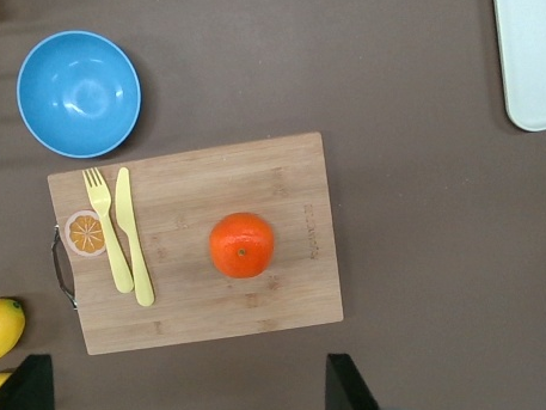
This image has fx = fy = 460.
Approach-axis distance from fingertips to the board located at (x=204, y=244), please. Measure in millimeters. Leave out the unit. 396
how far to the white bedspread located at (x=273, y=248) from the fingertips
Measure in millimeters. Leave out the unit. Not in frame
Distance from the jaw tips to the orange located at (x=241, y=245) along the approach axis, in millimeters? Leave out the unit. 338
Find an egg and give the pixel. Not in frame
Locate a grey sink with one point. Not in frame
